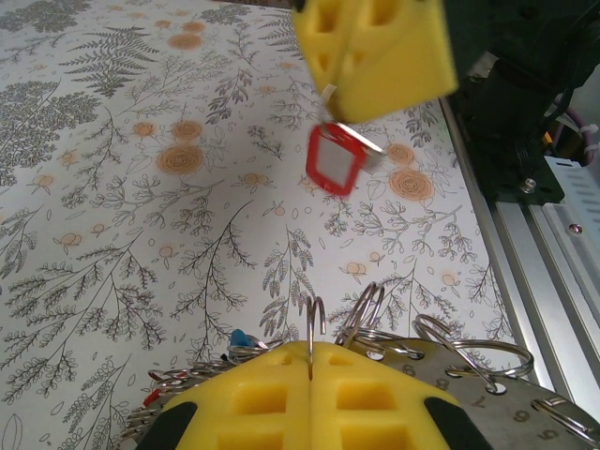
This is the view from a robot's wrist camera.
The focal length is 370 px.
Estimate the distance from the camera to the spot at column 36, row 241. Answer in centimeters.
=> 25.2
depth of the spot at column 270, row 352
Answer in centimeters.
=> 8.3
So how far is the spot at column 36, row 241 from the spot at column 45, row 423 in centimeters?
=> 12.5
